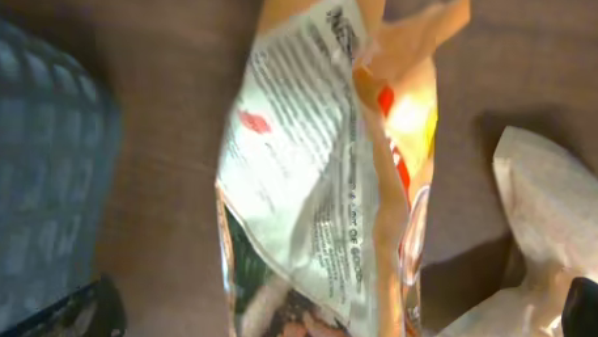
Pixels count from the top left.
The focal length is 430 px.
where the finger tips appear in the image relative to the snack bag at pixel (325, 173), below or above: below
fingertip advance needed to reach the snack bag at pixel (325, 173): 3.0 in
